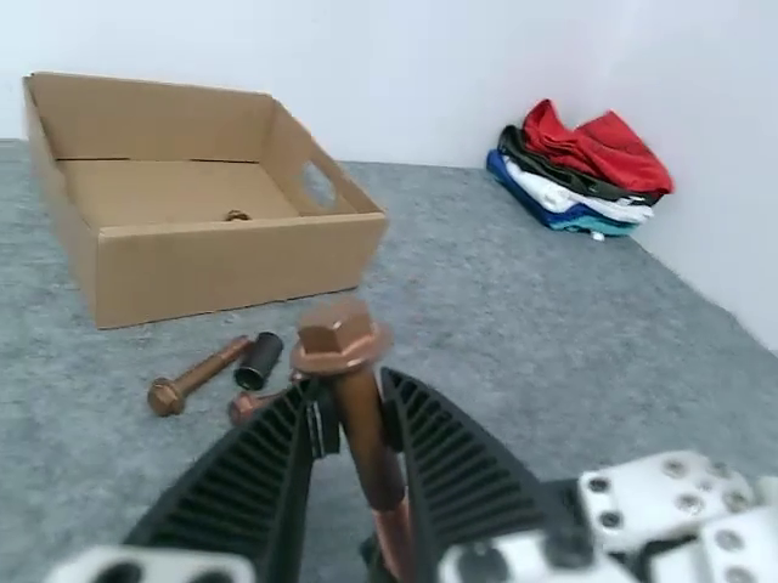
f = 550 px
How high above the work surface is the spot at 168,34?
89 millimeters

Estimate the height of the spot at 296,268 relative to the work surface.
28 millimeters

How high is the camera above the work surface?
242 millimeters

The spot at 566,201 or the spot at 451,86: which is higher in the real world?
the spot at 451,86

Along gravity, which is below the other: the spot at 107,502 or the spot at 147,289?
the spot at 107,502

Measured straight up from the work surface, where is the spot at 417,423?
166 millimeters

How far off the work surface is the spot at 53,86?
57 millimeters

